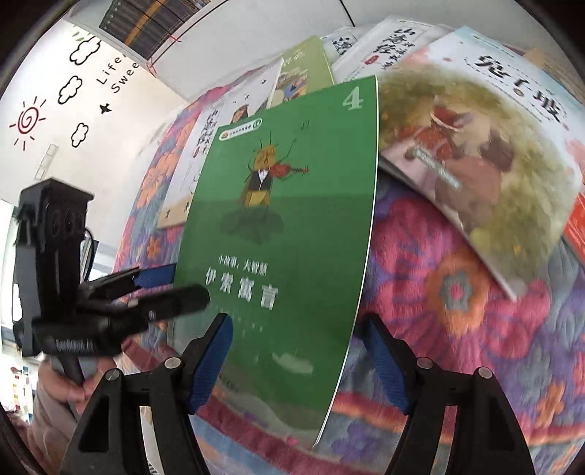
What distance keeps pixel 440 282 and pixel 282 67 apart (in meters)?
0.28

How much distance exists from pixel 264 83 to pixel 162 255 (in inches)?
9.45

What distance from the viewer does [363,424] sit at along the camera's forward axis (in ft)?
0.32

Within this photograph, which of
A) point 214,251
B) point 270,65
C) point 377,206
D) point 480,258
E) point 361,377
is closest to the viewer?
point 480,258

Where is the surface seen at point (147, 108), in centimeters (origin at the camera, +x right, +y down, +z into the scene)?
(-111.1, -113.7, 114.3)

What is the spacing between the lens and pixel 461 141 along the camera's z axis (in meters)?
0.09

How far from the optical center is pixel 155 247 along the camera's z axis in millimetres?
247

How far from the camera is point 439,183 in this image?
0.317 feet

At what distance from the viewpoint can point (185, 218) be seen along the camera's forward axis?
0.721 feet

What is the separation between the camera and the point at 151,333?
0.20 meters

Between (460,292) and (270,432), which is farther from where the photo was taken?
(270,432)

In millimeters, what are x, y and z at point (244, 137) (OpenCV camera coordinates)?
(-44, -105, 171)

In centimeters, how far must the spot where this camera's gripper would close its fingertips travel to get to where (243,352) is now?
4.3

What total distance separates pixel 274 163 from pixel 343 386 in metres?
0.15

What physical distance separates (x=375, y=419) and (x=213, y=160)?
23.7 centimetres

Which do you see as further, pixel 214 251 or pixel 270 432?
pixel 214 251

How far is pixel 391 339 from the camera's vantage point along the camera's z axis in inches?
3.27

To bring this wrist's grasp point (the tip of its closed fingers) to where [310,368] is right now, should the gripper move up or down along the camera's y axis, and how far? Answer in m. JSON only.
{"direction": "down", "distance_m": 0.021}

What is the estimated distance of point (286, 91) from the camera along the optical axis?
0.571 ft

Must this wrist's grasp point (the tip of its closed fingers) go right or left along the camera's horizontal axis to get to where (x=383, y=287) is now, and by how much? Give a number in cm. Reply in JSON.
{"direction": "right", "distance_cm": 4.6}

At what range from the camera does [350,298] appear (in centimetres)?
10.3

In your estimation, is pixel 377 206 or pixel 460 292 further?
pixel 377 206

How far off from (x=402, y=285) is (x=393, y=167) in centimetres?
6.6

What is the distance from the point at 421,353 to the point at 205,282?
0.506 ft

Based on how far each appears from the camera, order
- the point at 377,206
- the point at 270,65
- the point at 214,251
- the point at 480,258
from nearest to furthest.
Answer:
the point at 480,258 < the point at 377,206 < the point at 214,251 < the point at 270,65

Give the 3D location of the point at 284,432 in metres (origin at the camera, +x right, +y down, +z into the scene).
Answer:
(-0.007, 0.113, 0.114)

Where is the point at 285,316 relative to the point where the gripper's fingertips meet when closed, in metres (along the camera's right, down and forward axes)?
(-0.006, -0.005, -0.007)
